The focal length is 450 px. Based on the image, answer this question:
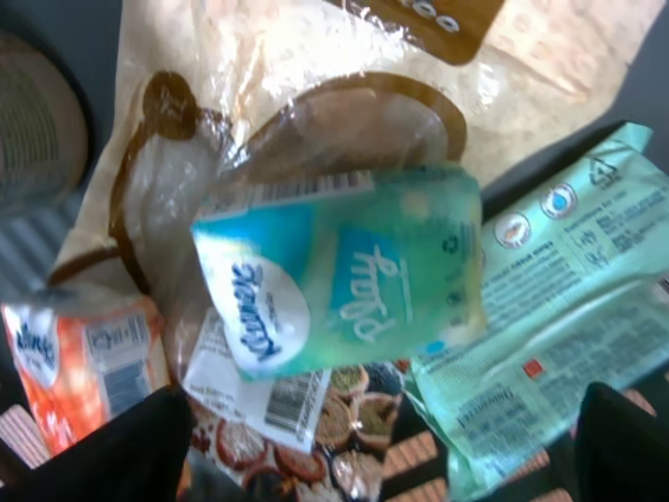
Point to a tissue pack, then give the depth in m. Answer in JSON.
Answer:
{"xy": [339, 272], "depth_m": 0.117}

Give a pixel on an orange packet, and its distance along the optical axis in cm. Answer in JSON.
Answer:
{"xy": [74, 364], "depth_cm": 13.9}

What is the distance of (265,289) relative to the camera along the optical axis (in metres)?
0.121

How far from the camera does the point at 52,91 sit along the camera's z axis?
0.155 meters

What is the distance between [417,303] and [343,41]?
7.7 cm

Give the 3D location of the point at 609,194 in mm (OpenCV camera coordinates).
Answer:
(93, -19, 145)

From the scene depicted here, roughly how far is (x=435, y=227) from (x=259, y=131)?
0.067 meters

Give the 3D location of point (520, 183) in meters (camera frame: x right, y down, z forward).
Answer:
(0.069, -0.025, 0.162)

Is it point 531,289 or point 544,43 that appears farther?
point 531,289

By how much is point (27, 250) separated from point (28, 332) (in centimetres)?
5.1

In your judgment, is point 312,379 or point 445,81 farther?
point 312,379

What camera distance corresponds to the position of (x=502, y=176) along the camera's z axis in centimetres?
16.3

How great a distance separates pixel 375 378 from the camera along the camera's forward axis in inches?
5.89

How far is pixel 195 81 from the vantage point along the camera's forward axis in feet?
0.494

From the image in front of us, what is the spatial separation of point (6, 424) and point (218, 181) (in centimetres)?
13.4

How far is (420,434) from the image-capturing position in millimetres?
178

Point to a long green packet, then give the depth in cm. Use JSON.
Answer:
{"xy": [590, 293], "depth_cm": 14.2}

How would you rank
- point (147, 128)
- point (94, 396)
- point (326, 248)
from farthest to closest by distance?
point (147, 128)
point (94, 396)
point (326, 248)

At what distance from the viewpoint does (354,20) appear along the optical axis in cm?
12.6

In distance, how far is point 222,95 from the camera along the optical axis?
0.484 ft
